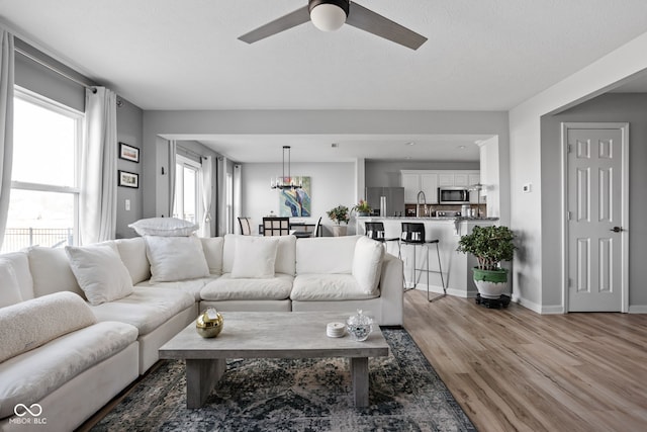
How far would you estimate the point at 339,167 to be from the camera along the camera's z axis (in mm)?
8906

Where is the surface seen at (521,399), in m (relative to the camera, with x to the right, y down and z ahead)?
(1.18, 1.09, 1.98)

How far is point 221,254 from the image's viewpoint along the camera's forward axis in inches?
149

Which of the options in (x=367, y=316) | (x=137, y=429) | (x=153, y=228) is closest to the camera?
(x=137, y=429)

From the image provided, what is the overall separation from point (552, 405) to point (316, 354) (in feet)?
4.63

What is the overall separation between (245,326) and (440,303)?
2876 millimetres

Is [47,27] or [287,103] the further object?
[287,103]

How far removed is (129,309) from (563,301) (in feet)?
14.2

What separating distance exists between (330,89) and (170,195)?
2.75 meters

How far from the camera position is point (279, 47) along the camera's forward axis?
106 inches

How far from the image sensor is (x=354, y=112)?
4324 mm

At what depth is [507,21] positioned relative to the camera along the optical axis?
2.33 metres

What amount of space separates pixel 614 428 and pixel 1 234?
3934 millimetres

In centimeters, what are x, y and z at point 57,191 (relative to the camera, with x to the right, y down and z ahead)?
(-246, -22, 305)

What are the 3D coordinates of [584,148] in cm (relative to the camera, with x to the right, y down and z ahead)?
(297, -77, 377)

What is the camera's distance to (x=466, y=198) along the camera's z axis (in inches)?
332

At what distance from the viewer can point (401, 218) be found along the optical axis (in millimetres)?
5422

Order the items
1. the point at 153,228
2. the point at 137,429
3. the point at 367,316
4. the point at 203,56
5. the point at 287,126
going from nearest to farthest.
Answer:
the point at 137,429 → the point at 367,316 → the point at 203,56 → the point at 153,228 → the point at 287,126

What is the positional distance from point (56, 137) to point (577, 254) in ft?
18.2

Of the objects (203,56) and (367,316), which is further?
(203,56)

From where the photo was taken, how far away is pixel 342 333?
193 centimetres

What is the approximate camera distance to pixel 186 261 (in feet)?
11.0
